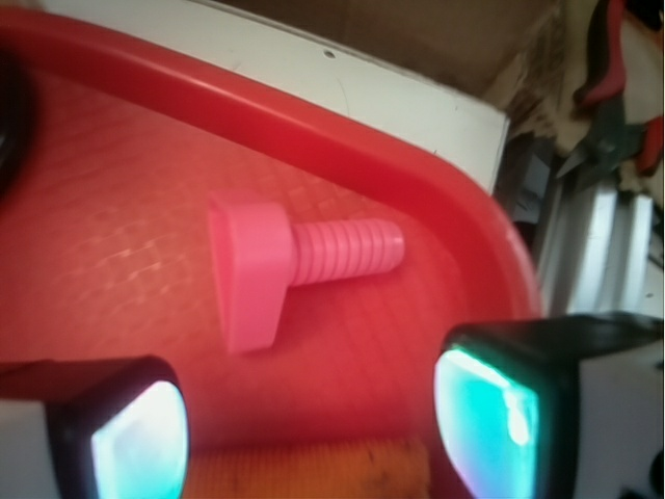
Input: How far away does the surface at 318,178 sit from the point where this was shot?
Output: Approximately 4.9 inches
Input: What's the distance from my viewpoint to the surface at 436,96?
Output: Approximately 5.5 inches
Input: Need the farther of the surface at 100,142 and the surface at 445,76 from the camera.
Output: The surface at 445,76
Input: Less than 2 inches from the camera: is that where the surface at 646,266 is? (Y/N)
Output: N
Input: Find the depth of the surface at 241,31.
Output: Approximately 5.3 inches
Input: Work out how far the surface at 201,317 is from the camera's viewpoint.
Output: Approximately 4.3 inches
